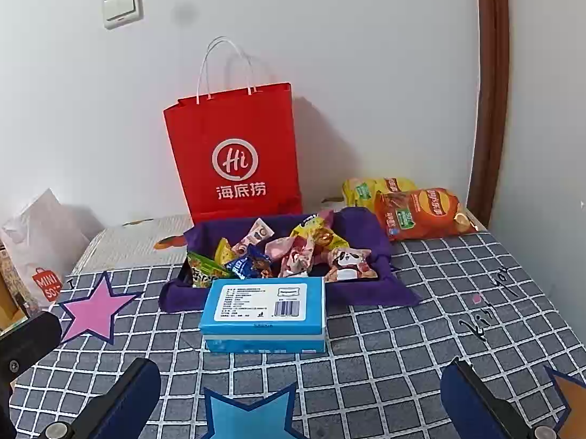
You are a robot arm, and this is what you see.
nearer the camera? the blue box or the purple cloth seen at <355, 225> -> The blue box.
Quick question, how long is the blue box (cm)? -> Approx. 15.5 centimeters.
In this image, is the blue box narrower than 20 centimeters? -> Yep.
depth from camera for the orange chip bag seen at <426, 213>
Measure in cm. -> Approx. 58.1 centimeters.
